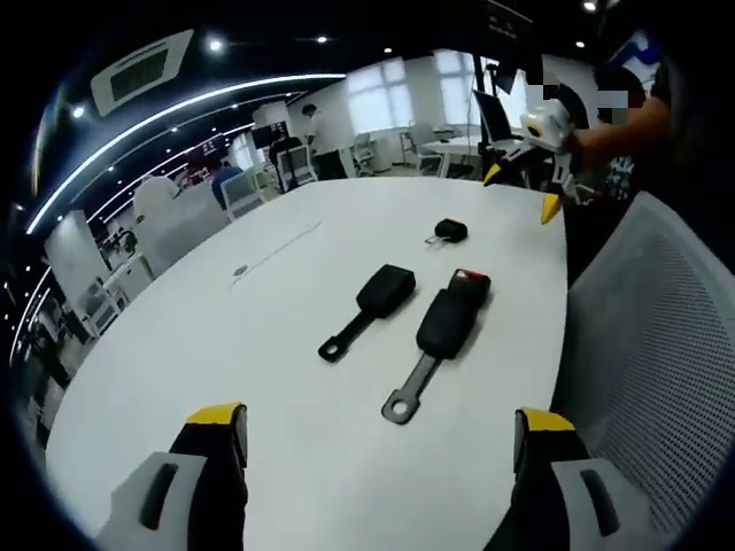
Which is the more distant of the point at (x=326, y=246) and the point at (x=196, y=269)? point at (x=196, y=269)
Where along the depth axis is the point at (x=387, y=194), counting from the camera? (Unit: centimetres) 70.5
Let me know the depth of the point at (x=238, y=106). (Unit: centimetres) 374.9
From the camera's point of view, how much farther is the point at (x=409, y=282) than the point at (x=492, y=483)? (Unit: centimetres) 19.0
What depth would a depth sensor at the camera report for the point at (x=395, y=105)? (Unit: centimetres) 347.9
